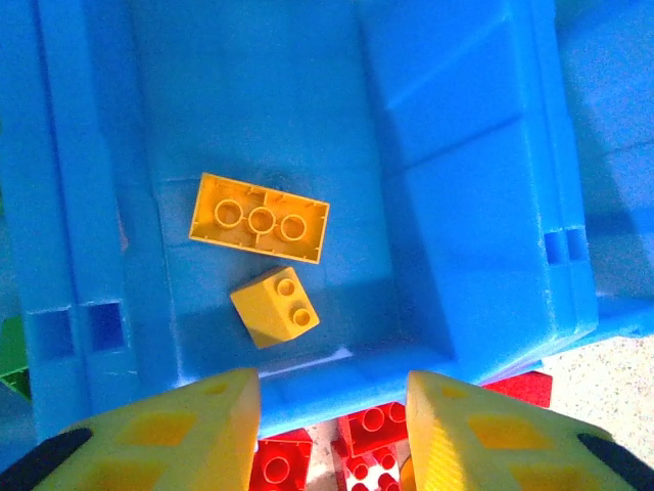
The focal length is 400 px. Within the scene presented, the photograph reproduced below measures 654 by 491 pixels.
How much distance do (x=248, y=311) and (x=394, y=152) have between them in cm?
11.7

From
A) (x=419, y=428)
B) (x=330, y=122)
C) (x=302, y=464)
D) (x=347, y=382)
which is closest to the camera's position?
(x=419, y=428)

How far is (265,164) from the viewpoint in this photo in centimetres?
21.8

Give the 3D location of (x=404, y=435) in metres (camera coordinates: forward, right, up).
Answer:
(0.215, 0.042, -0.103)

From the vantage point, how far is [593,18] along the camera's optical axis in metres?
0.261

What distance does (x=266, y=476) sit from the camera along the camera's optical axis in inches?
7.64

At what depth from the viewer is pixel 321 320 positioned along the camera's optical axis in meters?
0.223

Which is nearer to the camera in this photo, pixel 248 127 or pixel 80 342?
pixel 80 342

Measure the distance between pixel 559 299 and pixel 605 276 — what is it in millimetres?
170

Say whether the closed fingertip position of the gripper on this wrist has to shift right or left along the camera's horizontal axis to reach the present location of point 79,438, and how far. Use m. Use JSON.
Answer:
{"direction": "left", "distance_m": 0.040}

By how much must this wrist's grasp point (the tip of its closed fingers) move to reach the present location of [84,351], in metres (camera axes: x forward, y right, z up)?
(0.001, -0.059, 0.009)

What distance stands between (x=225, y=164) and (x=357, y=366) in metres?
0.123

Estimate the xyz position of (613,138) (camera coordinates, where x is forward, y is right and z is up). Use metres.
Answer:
(0.258, 0.188, 0.070)

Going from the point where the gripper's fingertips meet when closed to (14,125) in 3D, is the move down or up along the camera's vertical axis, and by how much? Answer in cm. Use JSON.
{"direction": "up", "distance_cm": 6.2}

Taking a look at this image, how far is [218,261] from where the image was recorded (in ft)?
0.675

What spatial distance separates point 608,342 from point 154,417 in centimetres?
33.4

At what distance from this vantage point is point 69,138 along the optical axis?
94mm

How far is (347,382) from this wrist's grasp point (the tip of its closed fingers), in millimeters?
89

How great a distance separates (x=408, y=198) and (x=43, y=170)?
0.544ft

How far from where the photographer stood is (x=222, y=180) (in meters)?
0.186

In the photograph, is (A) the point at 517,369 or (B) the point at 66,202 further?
(A) the point at 517,369

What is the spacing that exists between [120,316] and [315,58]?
0.618 feet

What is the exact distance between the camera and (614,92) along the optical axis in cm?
25.3

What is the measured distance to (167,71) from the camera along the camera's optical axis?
0.204 m

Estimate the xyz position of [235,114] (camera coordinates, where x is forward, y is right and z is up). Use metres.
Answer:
(0.214, -0.049, 0.071)

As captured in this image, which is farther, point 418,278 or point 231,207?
point 418,278

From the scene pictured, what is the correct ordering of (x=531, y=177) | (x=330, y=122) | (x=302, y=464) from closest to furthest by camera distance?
1. (x=531, y=177)
2. (x=302, y=464)
3. (x=330, y=122)
